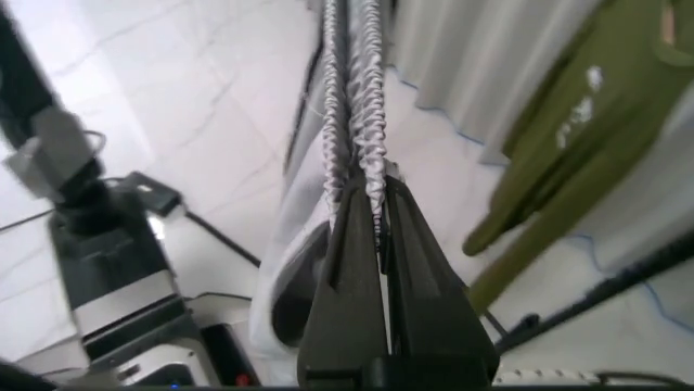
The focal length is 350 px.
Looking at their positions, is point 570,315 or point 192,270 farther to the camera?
point 192,270

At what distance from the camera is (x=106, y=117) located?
1395 millimetres

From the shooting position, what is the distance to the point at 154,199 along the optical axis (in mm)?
1133

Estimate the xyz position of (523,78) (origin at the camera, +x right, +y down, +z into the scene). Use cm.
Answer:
(61.0, -39.0, 119.2)

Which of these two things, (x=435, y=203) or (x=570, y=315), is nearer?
(x=570, y=315)

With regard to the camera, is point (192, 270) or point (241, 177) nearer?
point (192, 270)

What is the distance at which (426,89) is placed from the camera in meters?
1.57

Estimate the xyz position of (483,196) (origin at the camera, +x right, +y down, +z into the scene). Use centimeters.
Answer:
(53.4, 1.0, 135.1)

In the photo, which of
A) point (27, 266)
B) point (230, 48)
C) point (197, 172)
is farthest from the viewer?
point (230, 48)

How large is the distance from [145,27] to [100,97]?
62.2cm

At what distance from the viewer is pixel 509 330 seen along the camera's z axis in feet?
3.39

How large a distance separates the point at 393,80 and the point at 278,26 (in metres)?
0.81

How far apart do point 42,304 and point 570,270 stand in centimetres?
158.4

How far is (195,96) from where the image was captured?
1.58 meters

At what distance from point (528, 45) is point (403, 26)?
1.905ft

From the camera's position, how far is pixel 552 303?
3.621 ft

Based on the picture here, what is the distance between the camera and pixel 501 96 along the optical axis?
4.421 ft

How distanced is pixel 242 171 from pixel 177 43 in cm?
95.8

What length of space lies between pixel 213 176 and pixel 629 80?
1219 mm

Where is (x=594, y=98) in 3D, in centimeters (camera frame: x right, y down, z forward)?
(34.1, -12.9, 47.3)

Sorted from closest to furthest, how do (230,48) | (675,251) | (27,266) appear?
(675,251), (27,266), (230,48)

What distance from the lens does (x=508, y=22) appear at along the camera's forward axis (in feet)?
3.88

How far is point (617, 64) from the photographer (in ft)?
1.47
